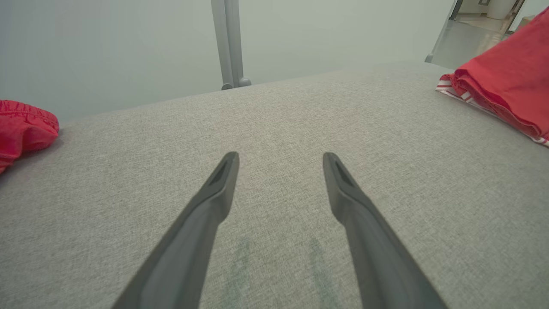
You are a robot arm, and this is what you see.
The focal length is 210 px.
<question>Could you estimate how far the point at (46,21) is from the camera? I need it in inches.</question>
<answer>~16.0 inches</answer>
<question>the depth at the point at (298,205)? I need it in inches.</question>
<answer>~6.6 inches</answer>
<question>Which is at a greater distance from the camera, the point at (95,149) or the point at (448,116)?</question>
<answer>the point at (448,116)</answer>
<question>Say the depth of the point at (501,68). I need it in inches.</question>
<answer>~11.8 inches</answer>
<question>Out of the point at (375,231) and the point at (128,104), which is closer in?</question>
<answer>the point at (375,231)</answer>
